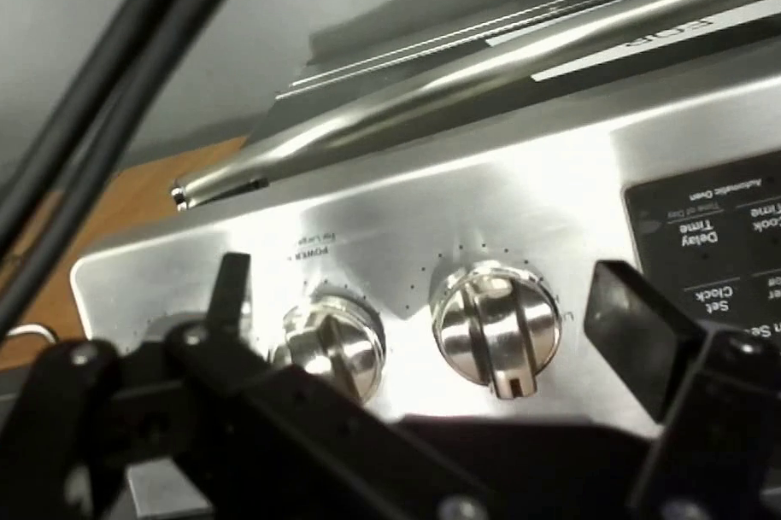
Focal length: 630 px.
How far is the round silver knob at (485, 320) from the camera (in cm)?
24.0
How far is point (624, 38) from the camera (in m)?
0.340
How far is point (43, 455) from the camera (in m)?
0.086
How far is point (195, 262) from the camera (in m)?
0.288
